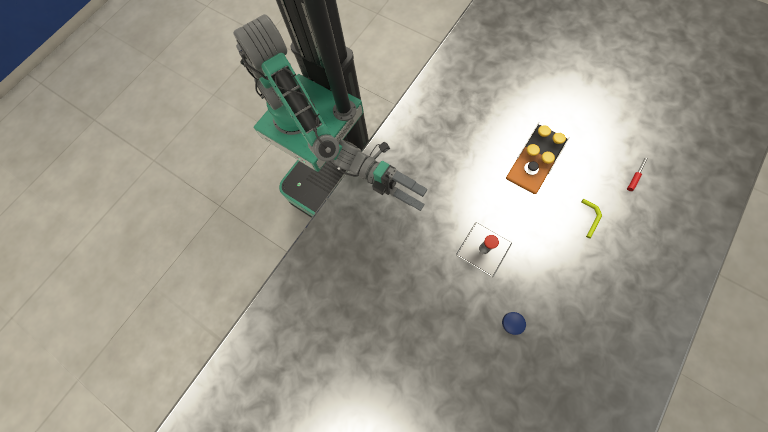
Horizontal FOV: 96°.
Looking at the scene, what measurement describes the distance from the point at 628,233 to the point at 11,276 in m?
3.260

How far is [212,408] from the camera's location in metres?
1.070

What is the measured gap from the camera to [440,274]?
115.5cm

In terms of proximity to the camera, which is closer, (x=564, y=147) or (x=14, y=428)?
(x=564, y=147)

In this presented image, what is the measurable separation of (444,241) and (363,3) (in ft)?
7.410

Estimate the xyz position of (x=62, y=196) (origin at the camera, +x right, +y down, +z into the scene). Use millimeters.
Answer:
(-2105, -128, 2274)

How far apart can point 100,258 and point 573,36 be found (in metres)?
2.792

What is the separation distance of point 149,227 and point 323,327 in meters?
1.674

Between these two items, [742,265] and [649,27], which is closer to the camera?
[649,27]

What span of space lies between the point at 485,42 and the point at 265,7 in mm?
2029

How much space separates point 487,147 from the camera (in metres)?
1.286

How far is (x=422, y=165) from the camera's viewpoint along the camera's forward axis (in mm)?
1278

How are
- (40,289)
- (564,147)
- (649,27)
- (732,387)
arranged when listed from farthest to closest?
(40,289) > (732,387) > (649,27) > (564,147)

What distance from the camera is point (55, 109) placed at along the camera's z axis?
2.492 meters

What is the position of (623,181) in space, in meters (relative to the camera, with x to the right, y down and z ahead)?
(0.839, -0.121, 1.217)

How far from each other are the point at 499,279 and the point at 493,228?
17.4 centimetres

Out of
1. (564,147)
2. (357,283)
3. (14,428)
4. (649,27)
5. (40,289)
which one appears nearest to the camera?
(357,283)

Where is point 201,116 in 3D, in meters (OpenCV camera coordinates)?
(-1.263, -0.689, 2.404)

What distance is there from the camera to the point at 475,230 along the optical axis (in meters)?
1.181

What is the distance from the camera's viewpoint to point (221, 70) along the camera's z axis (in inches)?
99.01

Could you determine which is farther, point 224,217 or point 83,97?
point 83,97

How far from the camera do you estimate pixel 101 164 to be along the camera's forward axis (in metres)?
2.332

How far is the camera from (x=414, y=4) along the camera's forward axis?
2.602 meters
